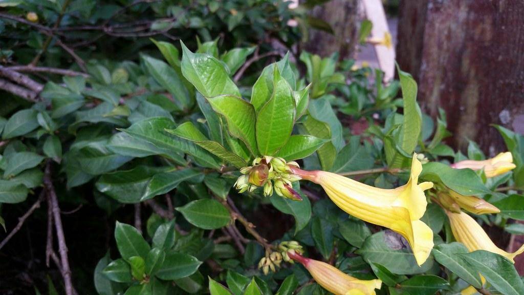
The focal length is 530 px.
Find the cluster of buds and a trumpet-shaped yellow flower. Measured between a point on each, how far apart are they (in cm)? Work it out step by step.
Cluster of buds: at (269, 177), depth ≈ 28.7 cm
Trumpet-shaped yellow flower: at (383, 205), depth ≈ 28.2 cm
Gap across the image ≈ 6.2 cm
Depth gap = 28.7 - 28.2 = 0.5 cm
Straight-line distance = √(gap across the image² + depth gap²) = √(6.2² + 0.5²) = 6.2 cm
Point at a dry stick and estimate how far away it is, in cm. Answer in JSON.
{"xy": [47, 70], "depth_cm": 50.1}
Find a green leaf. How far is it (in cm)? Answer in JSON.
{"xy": [169, 140], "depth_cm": 31.5}
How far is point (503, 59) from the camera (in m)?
0.53
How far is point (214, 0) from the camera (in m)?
0.64
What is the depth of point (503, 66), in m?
0.53
